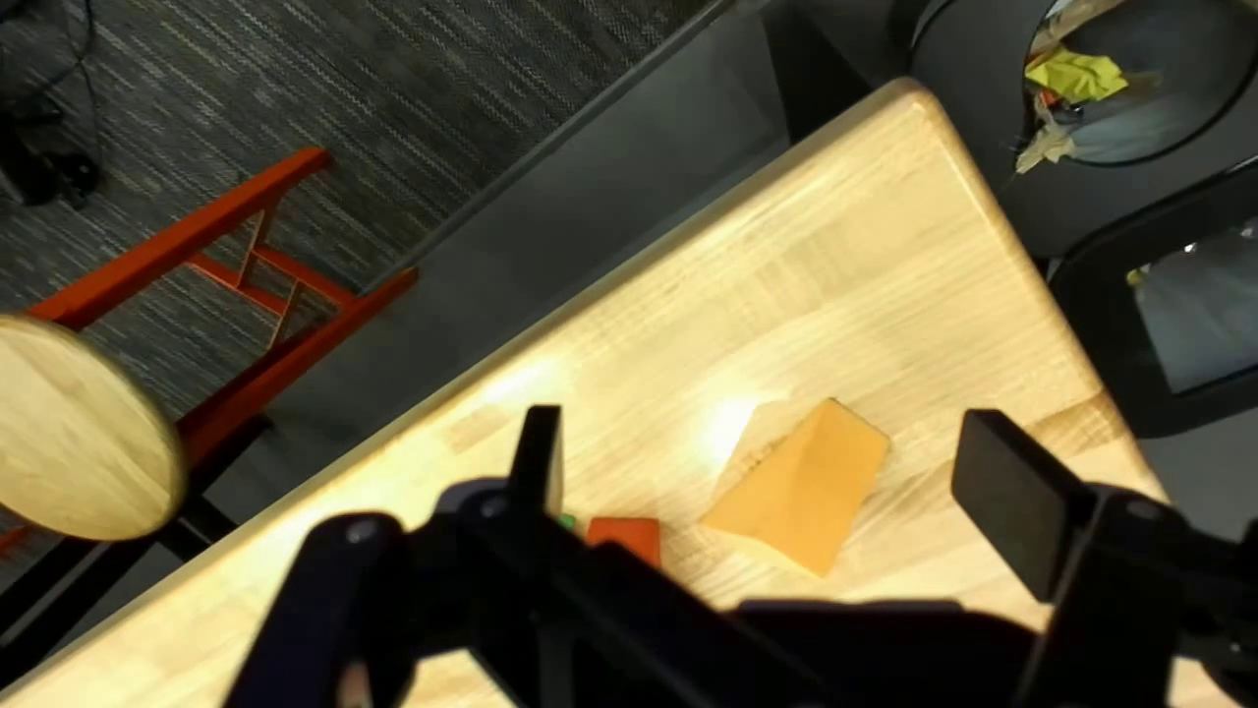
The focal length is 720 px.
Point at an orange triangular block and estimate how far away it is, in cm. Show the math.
Location: (788, 507)
Edge pixels: (766, 543), (838, 404)
Apparent size = √((838 − 766)² + (543 − 404)²) = 157 px
Real size ≈ 7.2 cm
Distance = focal length × real size ÷ apparent size = 720 × 7.2 ÷ 157 = 33.0 cm
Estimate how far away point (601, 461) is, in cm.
37.0
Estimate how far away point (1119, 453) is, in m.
0.325
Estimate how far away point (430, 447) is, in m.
0.385
